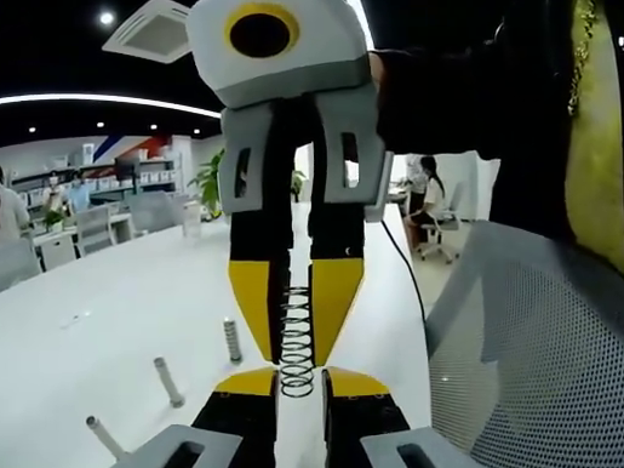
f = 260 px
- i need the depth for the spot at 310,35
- 3.1 inches.
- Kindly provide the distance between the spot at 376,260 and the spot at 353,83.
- 21.5 inches.
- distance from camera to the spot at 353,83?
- 4.1 inches.
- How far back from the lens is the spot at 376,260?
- 24.2 inches.
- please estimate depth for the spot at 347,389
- 3.2 inches.
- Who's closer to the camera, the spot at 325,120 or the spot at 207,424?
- The spot at 207,424.
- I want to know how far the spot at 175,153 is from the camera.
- 224.3 inches.
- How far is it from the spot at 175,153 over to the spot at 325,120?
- 272.0 inches.
